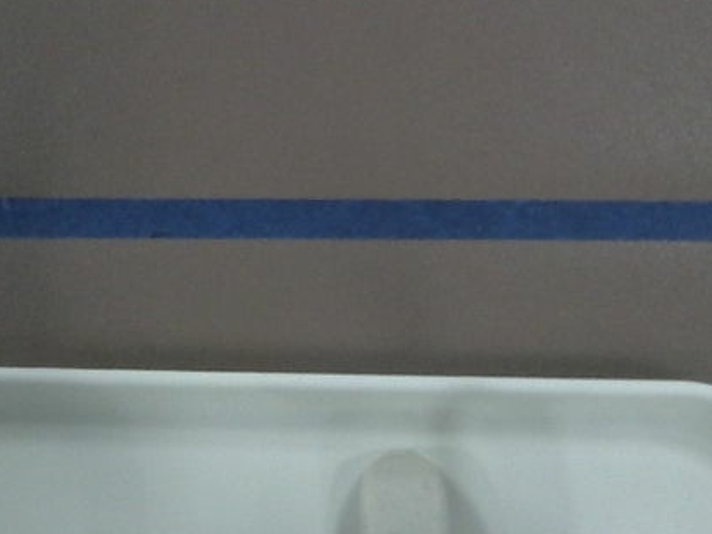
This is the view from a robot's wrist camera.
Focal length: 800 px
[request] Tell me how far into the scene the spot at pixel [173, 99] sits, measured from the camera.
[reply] around 193 mm
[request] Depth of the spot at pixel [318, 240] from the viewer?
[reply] around 184 mm
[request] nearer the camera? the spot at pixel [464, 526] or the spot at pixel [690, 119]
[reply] the spot at pixel [464, 526]
